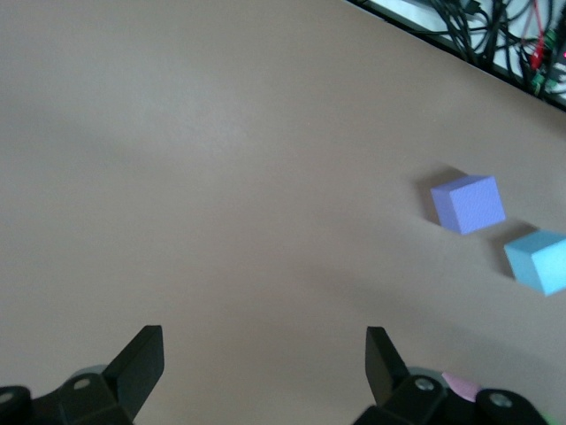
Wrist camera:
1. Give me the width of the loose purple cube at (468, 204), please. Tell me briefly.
Looks like 0.083 metres.
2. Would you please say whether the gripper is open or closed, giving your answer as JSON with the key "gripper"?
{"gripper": "open"}
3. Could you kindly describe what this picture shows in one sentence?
A black two-fingered gripper is above a plain beige surface with two coloured cubes on the right and a container of tangled cables in the top right corner.
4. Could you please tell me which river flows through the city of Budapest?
The Danube flows through Budapest.
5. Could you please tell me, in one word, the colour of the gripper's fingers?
Black
